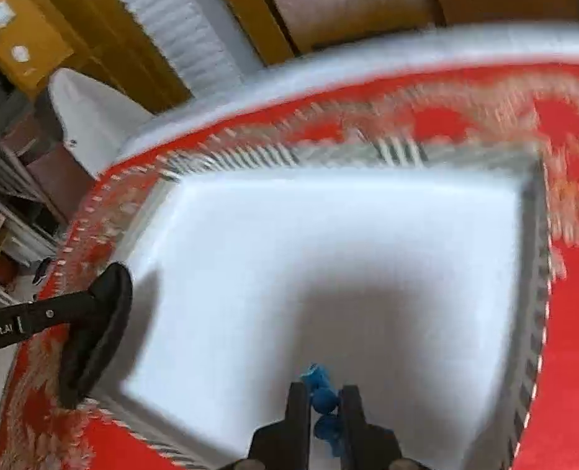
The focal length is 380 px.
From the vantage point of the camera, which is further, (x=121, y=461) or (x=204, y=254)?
(x=204, y=254)

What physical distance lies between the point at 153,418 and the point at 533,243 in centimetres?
27.4

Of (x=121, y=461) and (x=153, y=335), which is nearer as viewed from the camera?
(x=121, y=461)

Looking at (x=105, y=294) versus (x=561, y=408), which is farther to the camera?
(x=105, y=294)

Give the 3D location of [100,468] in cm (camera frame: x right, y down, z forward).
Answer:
(-15.5, 17.6, 23.1)

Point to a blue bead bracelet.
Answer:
[324,401]

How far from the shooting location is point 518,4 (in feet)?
1.794

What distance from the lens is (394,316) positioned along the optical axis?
0.671 feet

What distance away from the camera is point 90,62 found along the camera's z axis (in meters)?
0.914

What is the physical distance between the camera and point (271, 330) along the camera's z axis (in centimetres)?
23.6

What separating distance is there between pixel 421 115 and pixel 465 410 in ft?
0.803

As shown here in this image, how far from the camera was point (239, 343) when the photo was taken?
0.241 m

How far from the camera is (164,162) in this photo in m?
0.469

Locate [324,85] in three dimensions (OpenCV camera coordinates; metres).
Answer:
(0.037, -0.170, 0.407)

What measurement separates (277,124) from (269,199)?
0.123m

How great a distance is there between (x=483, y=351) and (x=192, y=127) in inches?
17.69

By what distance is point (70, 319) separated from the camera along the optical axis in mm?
222

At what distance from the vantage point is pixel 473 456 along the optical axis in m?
0.140
